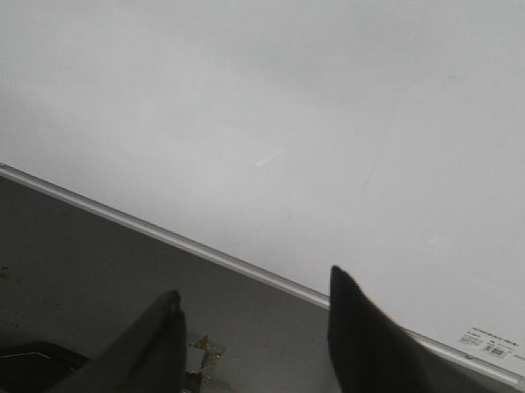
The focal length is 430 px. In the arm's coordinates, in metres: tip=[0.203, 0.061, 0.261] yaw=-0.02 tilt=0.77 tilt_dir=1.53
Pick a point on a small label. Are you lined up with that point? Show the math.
Small label: at (484, 345)
Spot straight below the gripper: (252, 380)
Error right in the image ~ 0.211 m
Error up in the image ~ 0.013 m
Image right, in the arm's axes = (cos(yaw), sin(yaw)) = (cos(-0.02), sin(-0.02)) = (1.000, -0.020)
Image up, in the arm's axes = (-sin(yaw), cos(yaw)) = (0.020, 1.000)
Move = error right * image right + error up * image up = 0.211 * (1.000, -0.020) + 0.013 * (0.020, 1.000) = (0.211, 0.009) m
New position = tip + move = (0.203, 0.061) + (0.211, 0.009) = (0.414, 0.070) m
Distance to move = sqrt(0.211**2 + 0.009**2) = 0.211 m
Lined up (within 0.02 m)? 0.211 >= 0.02, so no
